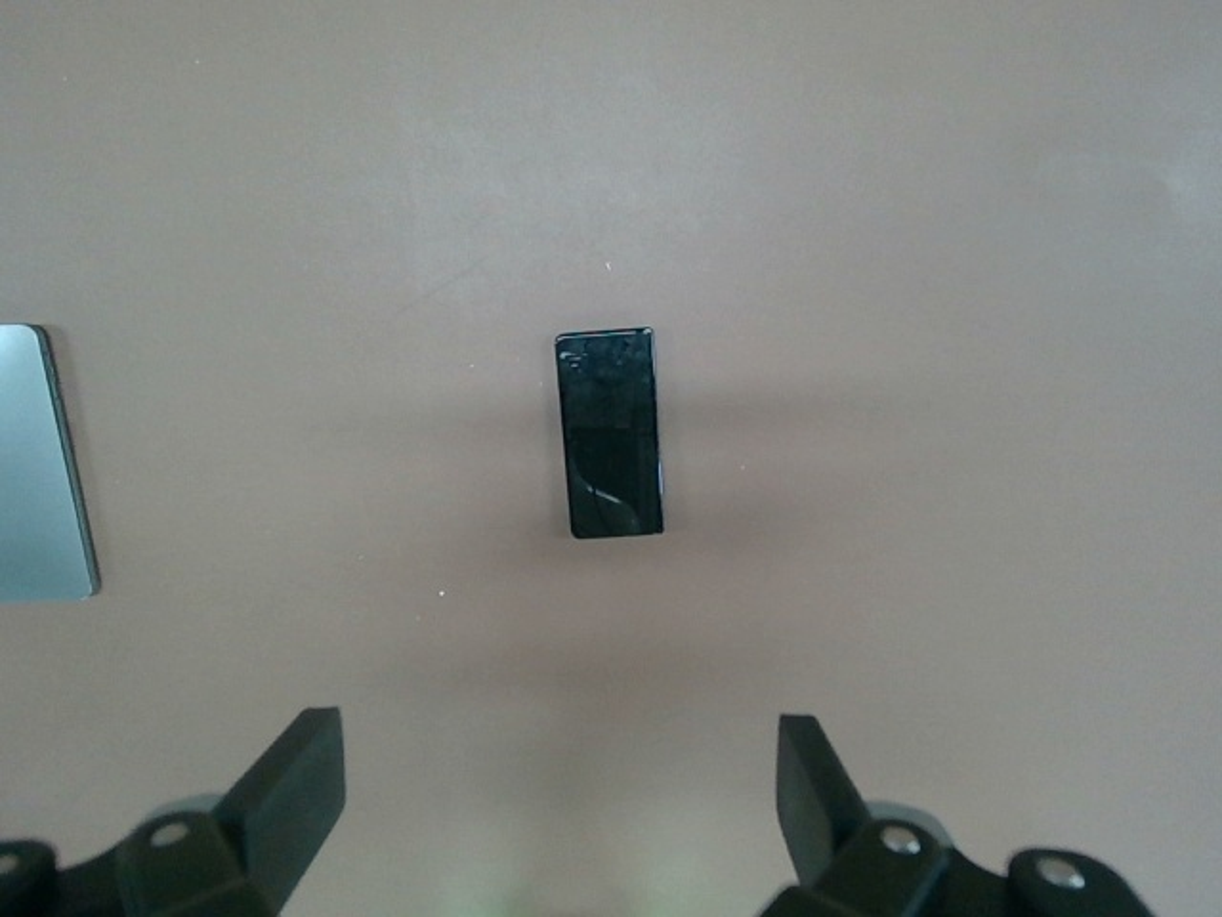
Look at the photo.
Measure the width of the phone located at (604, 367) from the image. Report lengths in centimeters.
Looks like 7.2 centimeters.

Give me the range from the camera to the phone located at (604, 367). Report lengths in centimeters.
54.6 centimeters.

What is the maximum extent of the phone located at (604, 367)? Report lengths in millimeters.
I'd say 157 millimeters.

